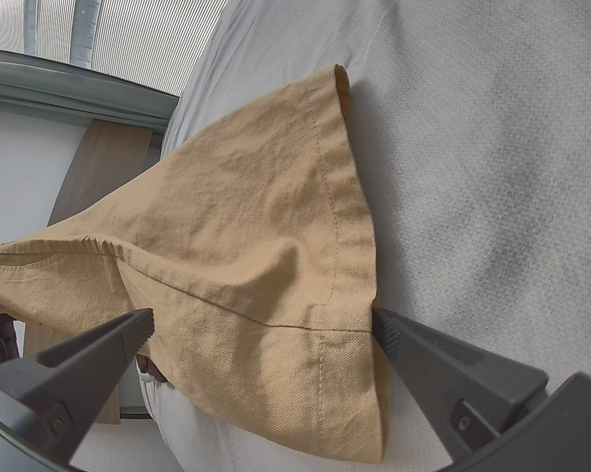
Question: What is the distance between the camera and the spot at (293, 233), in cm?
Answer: Depth: 12.6 centimeters.

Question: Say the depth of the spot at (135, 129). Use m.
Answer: Estimated at 1.070 meters.

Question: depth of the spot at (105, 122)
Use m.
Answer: Estimated at 0.964 meters.

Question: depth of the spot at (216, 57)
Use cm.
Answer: I'd say 45.3 centimeters.

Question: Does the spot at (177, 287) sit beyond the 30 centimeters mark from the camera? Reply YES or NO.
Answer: NO

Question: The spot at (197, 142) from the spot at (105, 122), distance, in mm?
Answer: It comes to 1413 millimeters.

